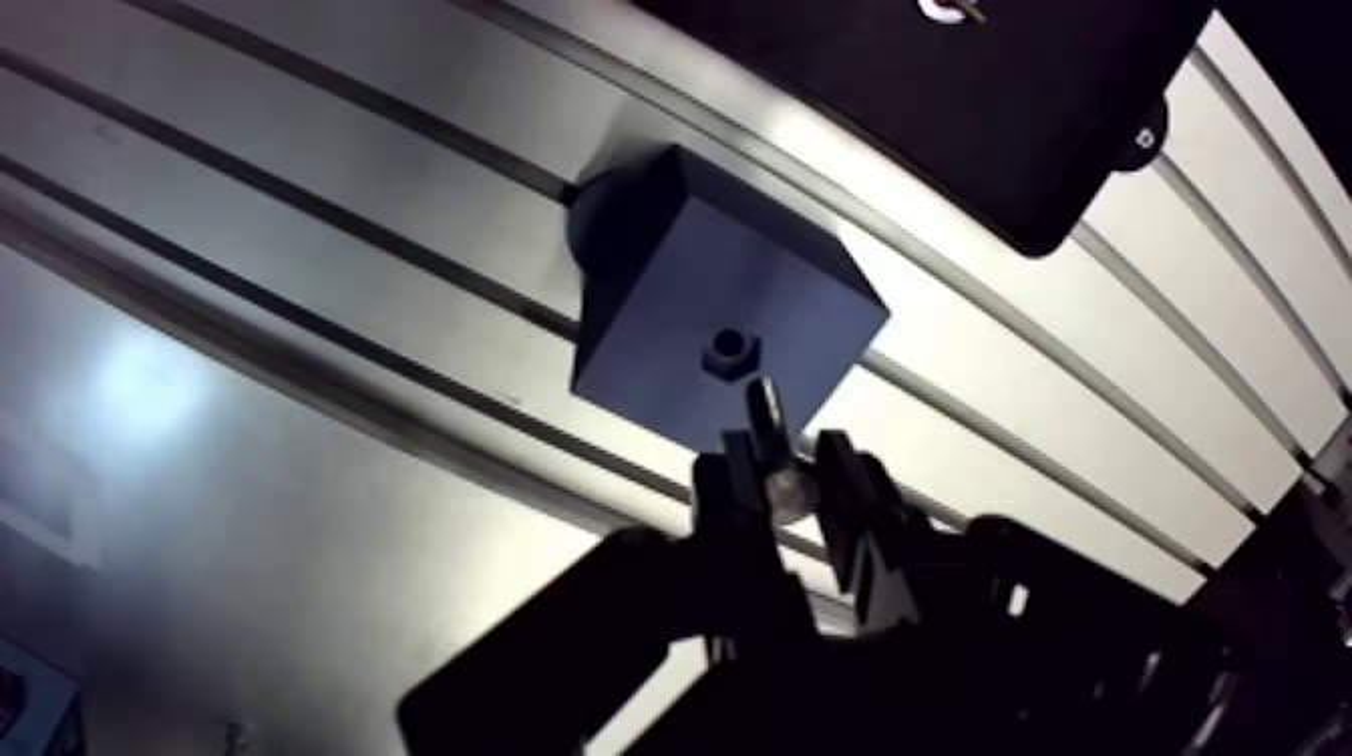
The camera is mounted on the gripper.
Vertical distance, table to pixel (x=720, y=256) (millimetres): 71
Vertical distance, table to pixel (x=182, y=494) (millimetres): 0
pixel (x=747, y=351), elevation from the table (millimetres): 63
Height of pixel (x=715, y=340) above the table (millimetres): 62
